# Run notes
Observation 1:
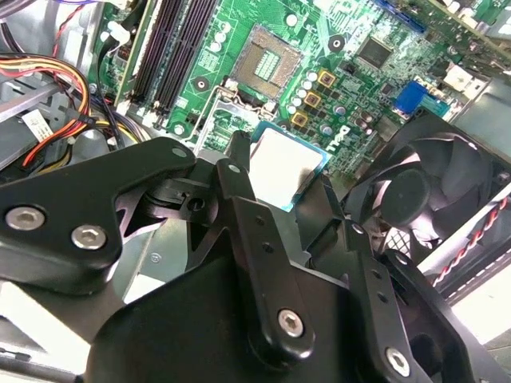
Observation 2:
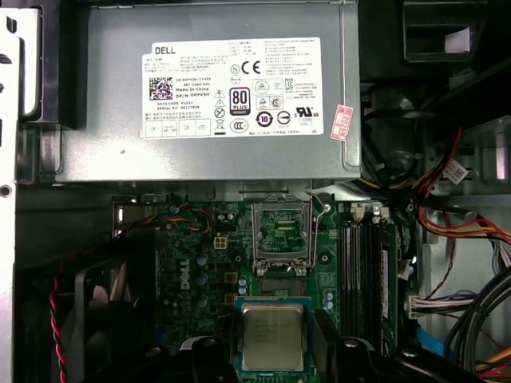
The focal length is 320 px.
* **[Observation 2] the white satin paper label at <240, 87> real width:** 4.2 cm.
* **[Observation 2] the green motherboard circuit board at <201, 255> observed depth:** 27.4 cm.
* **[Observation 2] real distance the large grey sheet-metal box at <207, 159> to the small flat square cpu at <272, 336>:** 8.9 cm.
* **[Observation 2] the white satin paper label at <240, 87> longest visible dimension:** 7.7 cm.
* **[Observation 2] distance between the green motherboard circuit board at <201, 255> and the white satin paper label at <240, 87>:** 17.5 cm.
